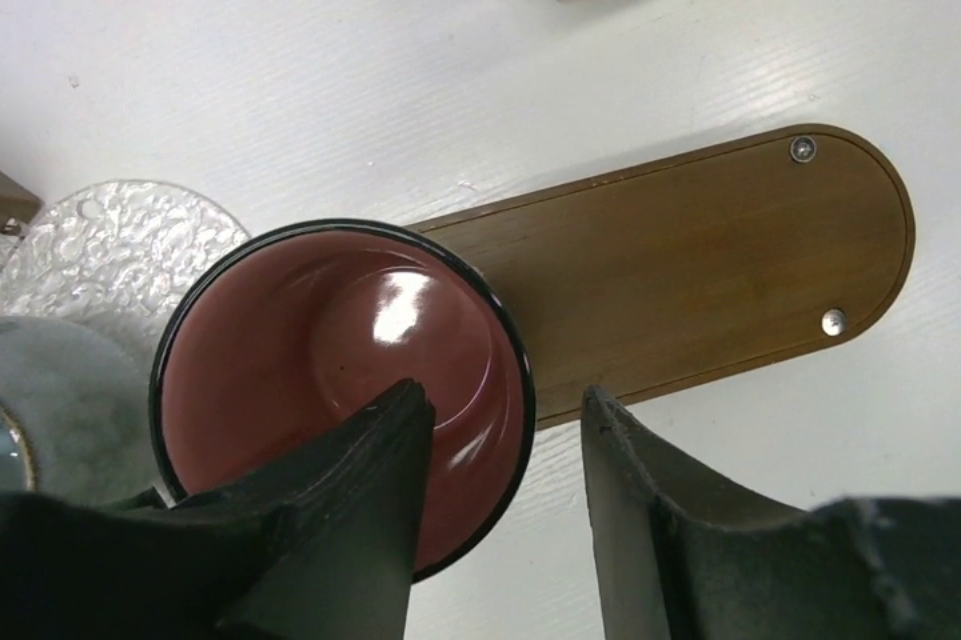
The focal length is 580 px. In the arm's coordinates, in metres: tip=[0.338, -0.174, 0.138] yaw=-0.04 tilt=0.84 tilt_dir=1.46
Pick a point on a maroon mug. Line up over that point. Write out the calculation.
Maroon mug: at (338, 307)
Going straight down, the gripper lands at: (503, 390)
Error right in the image ≈ -0.055 m
Error up in the image ≈ 0.020 m
Image right, in the arm's axes = (cos(yaw), sin(yaw)) = (cos(-0.04), sin(-0.04)) = (0.999, -0.040)
Image up, in the arm's axes = (-sin(yaw), cos(yaw)) = (0.040, 0.999)
Move = error right × image right + error up × image up = -0.055 × (0.999, -0.040) + 0.020 × (0.040, 0.999) = (-0.054, 0.022) m
Goal = tip + move = (0.338, -0.174) + (-0.054, 0.022) = (0.284, -0.152) m
Length of the move = √((-0.054)² + 0.022²) = 0.058 m
Lined up before moving (within 0.02 m)? 0.058 ≥ 0.02, so no
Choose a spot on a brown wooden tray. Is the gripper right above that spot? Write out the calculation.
Brown wooden tray: at (669, 267)
Going straight down, the gripper lands at: (503, 390)
Error right in the image ≈ 0.076 m
Error up in the image ≈ 0.036 m
Image right, in the arm's axes = (cos(yaw), sin(yaw)) = (cos(-0.04), sin(-0.04)) = (0.999, -0.040)
Image up, in the arm's axes = (-sin(yaw), cos(yaw)) = (0.040, 0.999)
Move = error right × image right + error up × image up = 0.076 × (0.999, -0.040) + 0.036 × (0.040, 0.999) = (0.077, 0.033) m
Goal = tip + move = (0.338, -0.174) + (0.077, 0.033) = (0.415, -0.141) m
Length of the move = √(0.077² + 0.033²) = 0.084 m
Lined up (within 0.02 m)? 0.084 ≥ 0.02, so no
